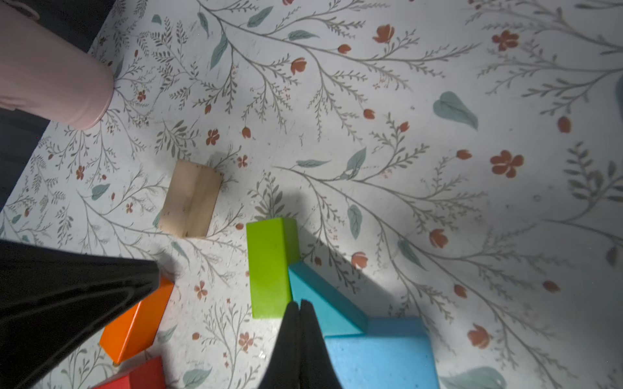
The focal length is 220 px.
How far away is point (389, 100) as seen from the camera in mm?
170

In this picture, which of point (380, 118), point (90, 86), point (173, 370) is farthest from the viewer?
point (90, 86)

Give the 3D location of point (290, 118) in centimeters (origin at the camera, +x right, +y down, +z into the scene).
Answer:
(-1.0, -6.0, 19.5)

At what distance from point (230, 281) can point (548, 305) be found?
21.1 cm

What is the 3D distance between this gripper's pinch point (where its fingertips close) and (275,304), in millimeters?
53

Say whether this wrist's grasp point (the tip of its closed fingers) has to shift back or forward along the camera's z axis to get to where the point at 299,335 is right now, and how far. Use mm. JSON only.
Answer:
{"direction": "back", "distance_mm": 22}

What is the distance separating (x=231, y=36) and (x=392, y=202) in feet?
0.747

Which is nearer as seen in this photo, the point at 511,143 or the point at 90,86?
the point at 511,143

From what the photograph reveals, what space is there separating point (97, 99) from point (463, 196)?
39.9 cm

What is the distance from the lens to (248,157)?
0.202 meters

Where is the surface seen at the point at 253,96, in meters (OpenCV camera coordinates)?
(-0.046, -0.085, 0.212)

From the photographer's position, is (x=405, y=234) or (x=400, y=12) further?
(x=400, y=12)

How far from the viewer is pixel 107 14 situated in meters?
0.333

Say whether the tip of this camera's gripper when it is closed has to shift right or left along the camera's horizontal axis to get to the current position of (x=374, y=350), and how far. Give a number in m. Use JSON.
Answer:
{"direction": "right", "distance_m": 0.040}

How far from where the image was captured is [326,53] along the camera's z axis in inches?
7.65

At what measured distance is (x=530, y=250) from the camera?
0.423 ft

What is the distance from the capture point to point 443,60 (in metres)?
0.162

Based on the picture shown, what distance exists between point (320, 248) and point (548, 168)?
0.493ft

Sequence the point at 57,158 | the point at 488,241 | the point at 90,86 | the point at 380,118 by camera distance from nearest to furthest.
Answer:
the point at 488,241 → the point at 380,118 → the point at 90,86 → the point at 57,158

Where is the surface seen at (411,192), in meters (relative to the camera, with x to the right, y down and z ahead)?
(0.078, 0.001, 0.154)

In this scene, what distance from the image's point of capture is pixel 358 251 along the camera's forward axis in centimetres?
15.9

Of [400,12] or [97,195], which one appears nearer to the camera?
[400,12]

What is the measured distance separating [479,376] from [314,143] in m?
0.176

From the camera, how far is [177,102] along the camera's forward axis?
0.800 ft

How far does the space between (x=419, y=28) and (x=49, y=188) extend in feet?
1.539

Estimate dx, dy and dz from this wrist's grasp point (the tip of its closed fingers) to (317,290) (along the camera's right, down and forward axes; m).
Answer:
(0.010, 0.009, 0.044)

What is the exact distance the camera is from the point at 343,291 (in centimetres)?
15.8
